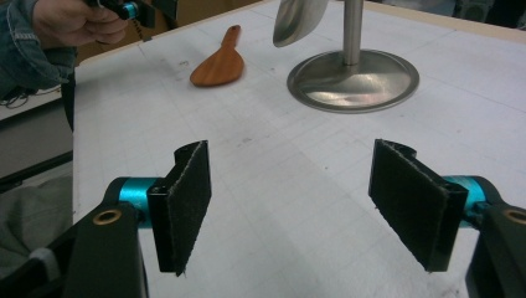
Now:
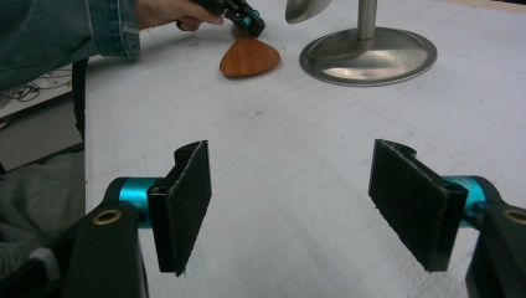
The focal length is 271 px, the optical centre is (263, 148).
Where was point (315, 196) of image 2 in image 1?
[299, 231]
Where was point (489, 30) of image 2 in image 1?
[468, 55]
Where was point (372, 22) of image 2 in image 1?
[357, 47]
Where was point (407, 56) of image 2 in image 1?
[390, 81]
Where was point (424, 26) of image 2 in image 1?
[408, 49]
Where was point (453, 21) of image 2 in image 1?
[435, 44]
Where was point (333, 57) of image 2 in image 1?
[319, 80]
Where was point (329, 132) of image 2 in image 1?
[314, 162]
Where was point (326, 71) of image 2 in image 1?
[313, 96]
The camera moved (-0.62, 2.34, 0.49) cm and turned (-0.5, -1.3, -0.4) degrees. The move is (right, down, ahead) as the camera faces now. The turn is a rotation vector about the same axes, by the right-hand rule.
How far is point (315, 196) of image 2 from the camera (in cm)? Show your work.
Same point in image 1: (299, 231)
Lens distortion: small
With the camera's turn undone = (299, 231) rotated by (0.5, 1.3, 0.4) degrees = (305, 229)
Disparity in y = 229 - 196 = 33 px
Pixels from centre = 229 - 148 = 81 px
Depth = (focal length * move down - pixels from centre * move ahead) / disparity = (271 * 2.34 - 81 * 0.49) / 33 = (634.14 - 39.69) / 33 = 594.45 / 33 = 18.0 cm
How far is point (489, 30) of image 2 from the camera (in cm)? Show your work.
Same point in image 1: (468, 55)
Lens distortion: small
With the camera's turn undone = (468, 55) rotated by (0.5, 1.3, 0.4) degrees = (479, 52)
Disparity in y = 52 - 30 = 22 px
Pixels from centre = 52 - 148 = -96 px
Depth = (focal length * move down - pixels from centre * move ahead) / disparity = (271 * 2.34 - (-96) * 0.49) / 22 = (634.14 - (-47.04)) / 22 = 681.18 / 22 = 31.0 cm
